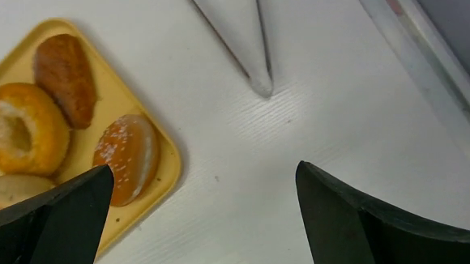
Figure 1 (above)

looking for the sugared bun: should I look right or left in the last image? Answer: left
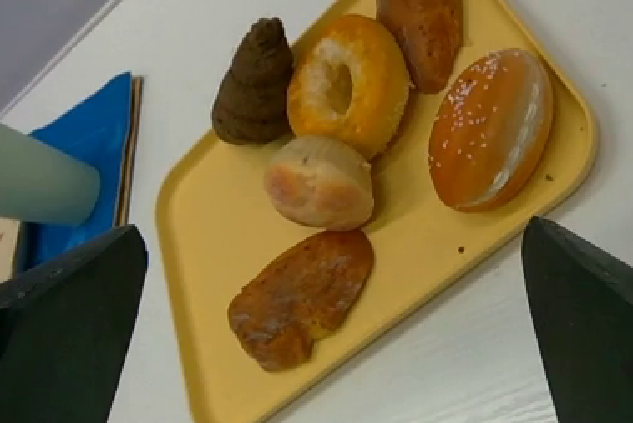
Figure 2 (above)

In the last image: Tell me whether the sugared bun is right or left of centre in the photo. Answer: right
